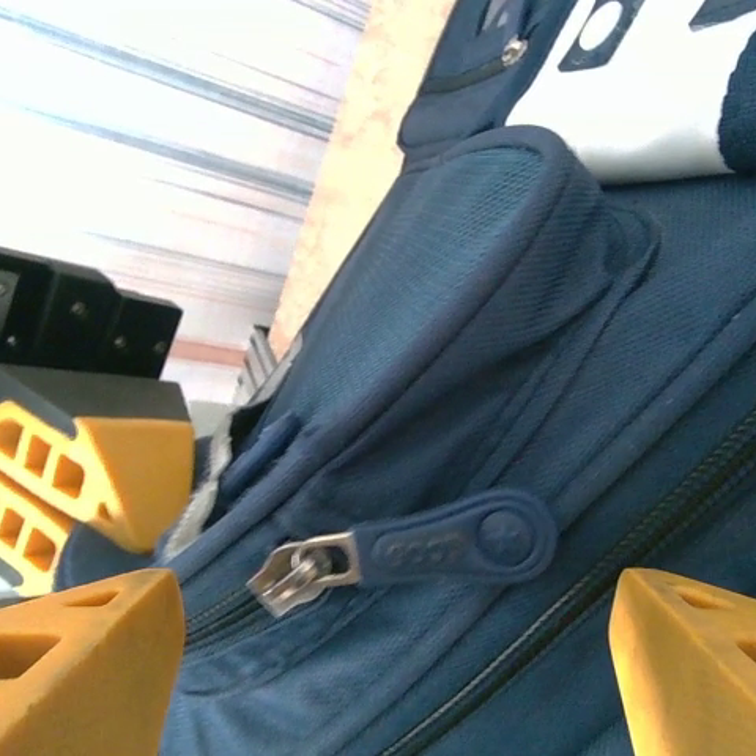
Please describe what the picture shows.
The picture shows a close view of a dark blue fabric bag with zippers, with yellow gripper fingers at the lower edges and a striped surface in the background.
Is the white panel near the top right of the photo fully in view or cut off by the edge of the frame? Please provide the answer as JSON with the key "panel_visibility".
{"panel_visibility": "cut off by the edge of the frame"}
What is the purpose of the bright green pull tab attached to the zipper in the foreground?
The pull tab on the foreground zipper is not bright green but dark blue, and it serves to open and close the zipper.
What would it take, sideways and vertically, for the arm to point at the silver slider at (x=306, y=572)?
left 1.6 cm; up 0.0 cm
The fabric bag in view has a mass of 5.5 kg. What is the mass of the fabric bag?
The fabric bag has a mass of 5.5 kg.
